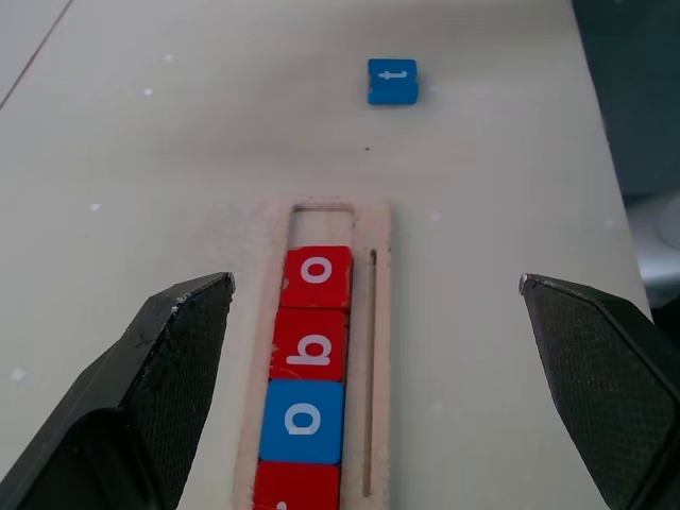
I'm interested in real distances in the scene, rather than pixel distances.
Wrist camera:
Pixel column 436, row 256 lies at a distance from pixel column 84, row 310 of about 6.8 inches.
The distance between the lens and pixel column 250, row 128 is 10.0 inches.
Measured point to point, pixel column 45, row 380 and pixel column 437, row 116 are 9.7 inches apart.
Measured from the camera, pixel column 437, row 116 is 9.8 inches away.
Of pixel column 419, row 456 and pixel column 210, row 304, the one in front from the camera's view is pixel column 210, row 304.
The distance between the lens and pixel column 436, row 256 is 8.1 inches.
